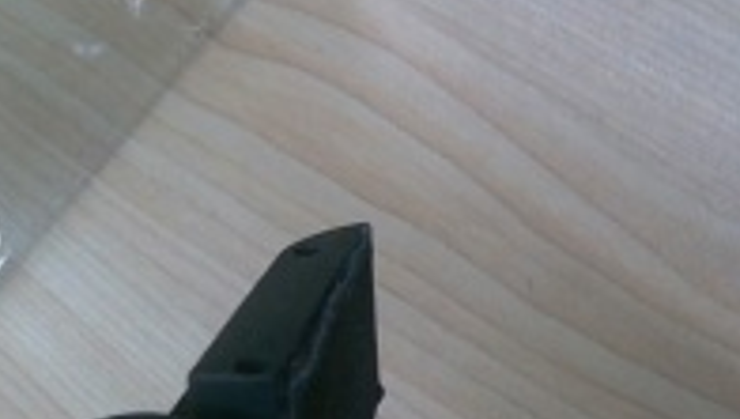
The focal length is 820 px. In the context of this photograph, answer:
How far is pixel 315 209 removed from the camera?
19.0 centimetres

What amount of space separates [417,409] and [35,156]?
0.11 meters

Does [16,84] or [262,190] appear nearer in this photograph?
[262,190]

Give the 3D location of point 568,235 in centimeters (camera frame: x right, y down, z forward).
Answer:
(4.3, 0.6, 17.4)

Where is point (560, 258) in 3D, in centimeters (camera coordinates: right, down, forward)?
(4.1, 1.1, 17.3)

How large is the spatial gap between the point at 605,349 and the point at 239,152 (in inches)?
3.73

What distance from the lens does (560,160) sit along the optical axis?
0.18 meters

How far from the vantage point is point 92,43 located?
0.709 feet

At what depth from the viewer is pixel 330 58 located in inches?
7.82

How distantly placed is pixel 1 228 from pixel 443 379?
0.11 meters

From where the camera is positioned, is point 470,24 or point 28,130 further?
point 28,130

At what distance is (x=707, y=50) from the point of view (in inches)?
6.91

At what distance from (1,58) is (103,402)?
3.57 inches

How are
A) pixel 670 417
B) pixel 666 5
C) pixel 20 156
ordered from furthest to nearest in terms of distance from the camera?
pixel 20 156 → pixel 666 5 → pixel 670 417

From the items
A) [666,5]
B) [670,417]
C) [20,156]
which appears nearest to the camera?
[670,417]

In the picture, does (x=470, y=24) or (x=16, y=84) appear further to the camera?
(x=16, y=84)

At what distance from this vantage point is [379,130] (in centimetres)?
19.1

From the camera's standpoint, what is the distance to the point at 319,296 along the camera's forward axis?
83 millimetres

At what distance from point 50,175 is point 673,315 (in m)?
0.15

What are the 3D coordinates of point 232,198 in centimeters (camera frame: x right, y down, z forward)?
(-3.0, -0.3, 19.6)

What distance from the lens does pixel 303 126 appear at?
19.6 centimetres

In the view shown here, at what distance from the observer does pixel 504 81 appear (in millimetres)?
186

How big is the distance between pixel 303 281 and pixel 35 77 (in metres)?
0.15
